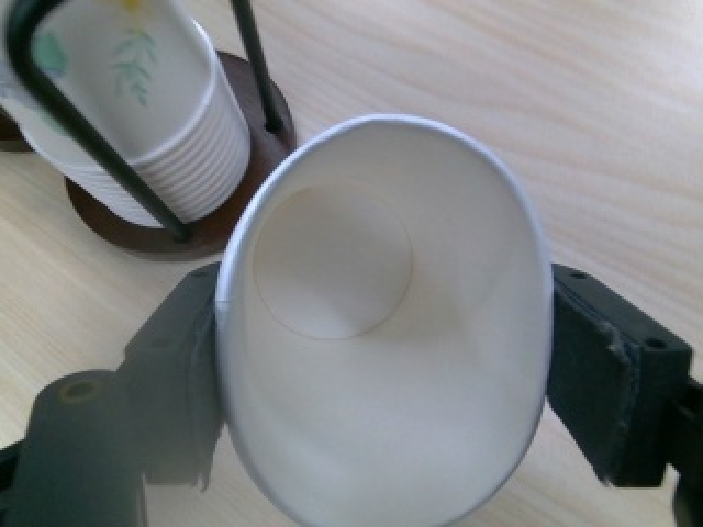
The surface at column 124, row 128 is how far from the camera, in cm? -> 14.3 cm
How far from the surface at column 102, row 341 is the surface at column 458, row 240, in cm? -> 16.4 cm
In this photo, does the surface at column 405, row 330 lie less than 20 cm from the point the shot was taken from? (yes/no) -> yes
